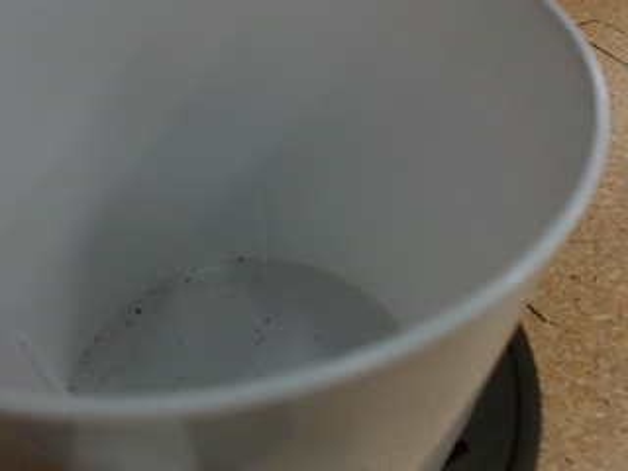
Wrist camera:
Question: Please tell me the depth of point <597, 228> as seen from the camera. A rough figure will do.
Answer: 21 centimeters.

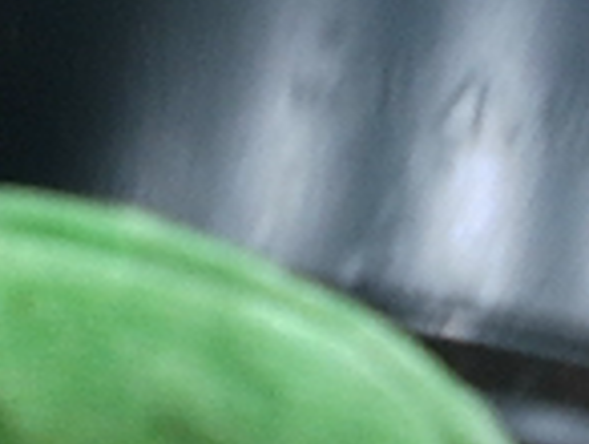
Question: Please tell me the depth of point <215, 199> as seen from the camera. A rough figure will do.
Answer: 9 centimeters.

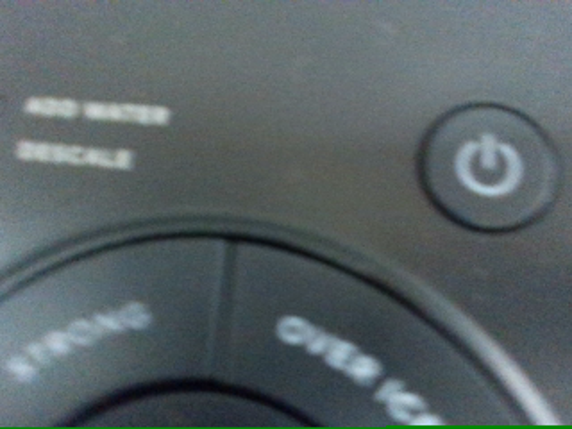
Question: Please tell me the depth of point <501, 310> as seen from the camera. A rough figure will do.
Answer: 5 centimeters.

